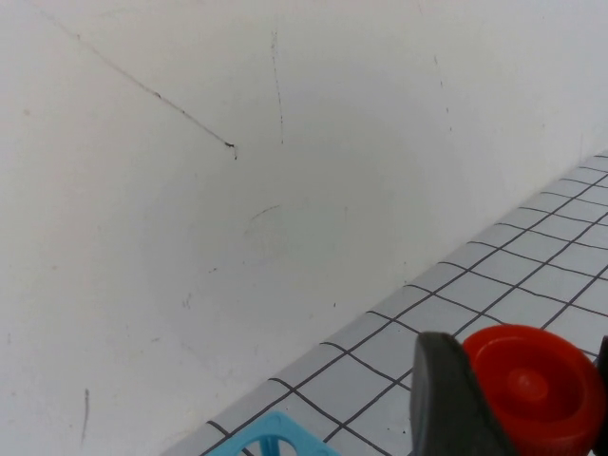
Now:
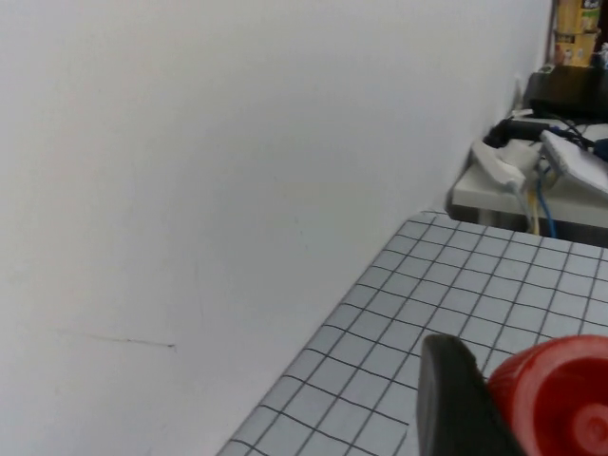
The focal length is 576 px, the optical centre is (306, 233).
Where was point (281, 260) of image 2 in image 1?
[413, 103]
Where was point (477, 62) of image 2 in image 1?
out of view
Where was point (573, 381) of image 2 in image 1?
on the gripper
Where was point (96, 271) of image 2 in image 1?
out of view
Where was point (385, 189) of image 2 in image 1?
[568, 84]
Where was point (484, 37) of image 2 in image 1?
out of view
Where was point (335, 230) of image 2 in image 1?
[495, 105]
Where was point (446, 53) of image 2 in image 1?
out of view
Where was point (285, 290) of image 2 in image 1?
[416, 153]
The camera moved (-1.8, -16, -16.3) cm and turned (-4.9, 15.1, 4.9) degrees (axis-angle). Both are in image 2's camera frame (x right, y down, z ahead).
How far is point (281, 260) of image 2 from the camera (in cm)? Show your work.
In image 1: (413, 103)
Lens distortion: small
Corrected for the turn = (413, 103) rotated by (4.9, -15.1, -4.9) degrees = (247, 49)
Disparity in y = 49 - 260 = -211 px
Pixels from centre = 49 - 233 = -184 px
Depth = (focal length · move down - pixels from centre · move ahead) / disparity = (576 · (-16) - (-184) · (-16.3)) / (-211) = (-9216 - 2999.2) / (-211) = -12215.2 / (-211) = 57.9 cm
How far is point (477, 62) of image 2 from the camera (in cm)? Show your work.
In image 1: out of view, so can't triangulate
Estimated depth ≈ 103.9 cm
